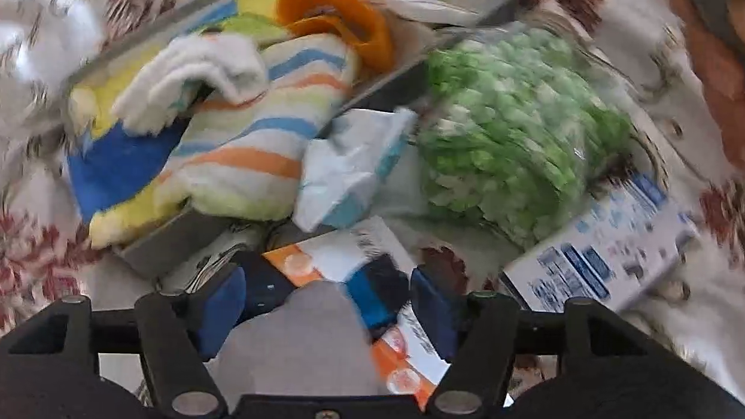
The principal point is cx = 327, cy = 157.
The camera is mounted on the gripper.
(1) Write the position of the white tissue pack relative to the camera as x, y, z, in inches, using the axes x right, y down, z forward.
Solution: (0.5, -0.1, 8.3)
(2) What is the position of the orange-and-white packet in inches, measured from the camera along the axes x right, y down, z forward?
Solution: (-0.1, 1.6, 8.2)
